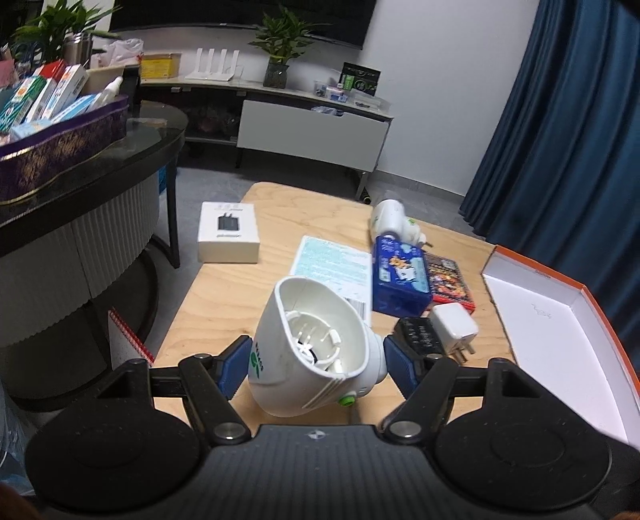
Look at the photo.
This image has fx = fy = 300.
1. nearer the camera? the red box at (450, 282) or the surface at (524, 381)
Of the red box at (450, 282) and the surface at (524, 381), the shallower in depth is the surface at (524, 381).
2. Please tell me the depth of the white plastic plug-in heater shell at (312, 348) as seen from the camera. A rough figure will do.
The range from the camera to the white plastic plug-in heater shell at (312, 348) is 14 cm.
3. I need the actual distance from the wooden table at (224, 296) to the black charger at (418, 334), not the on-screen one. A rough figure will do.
The segment joining the wooden table at (224, 296) and the black charger at (418, 334) has a length of 16 cm.
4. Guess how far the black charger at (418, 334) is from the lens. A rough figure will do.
The black charger at (418, 334) lies at roughly 22 cm from the camera.
